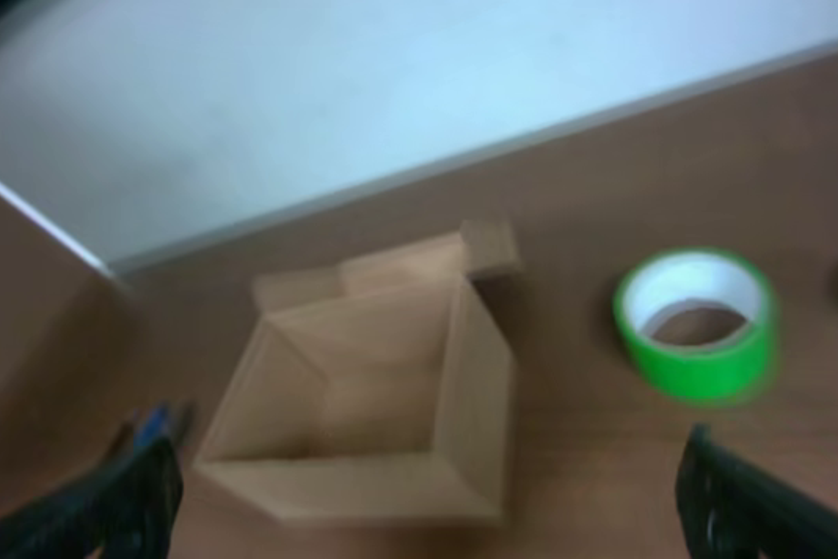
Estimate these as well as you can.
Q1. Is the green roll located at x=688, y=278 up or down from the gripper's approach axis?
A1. down

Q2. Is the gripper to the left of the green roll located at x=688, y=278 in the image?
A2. yep

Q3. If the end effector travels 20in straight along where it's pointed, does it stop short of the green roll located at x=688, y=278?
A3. nope

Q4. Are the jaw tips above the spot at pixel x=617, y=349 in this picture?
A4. nope

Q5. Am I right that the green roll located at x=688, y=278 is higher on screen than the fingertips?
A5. yep

